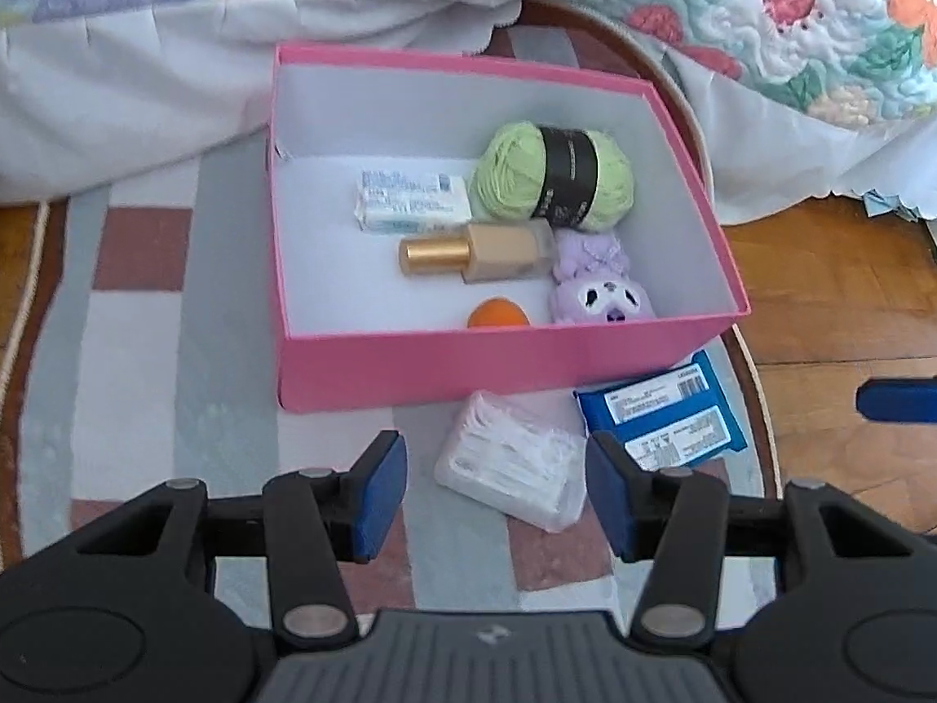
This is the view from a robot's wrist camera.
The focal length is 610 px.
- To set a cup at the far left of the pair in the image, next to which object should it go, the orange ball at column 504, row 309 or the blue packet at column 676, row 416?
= the orange ball
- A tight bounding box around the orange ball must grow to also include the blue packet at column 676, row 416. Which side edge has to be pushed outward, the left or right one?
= right
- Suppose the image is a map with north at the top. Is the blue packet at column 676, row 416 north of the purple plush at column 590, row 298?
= no
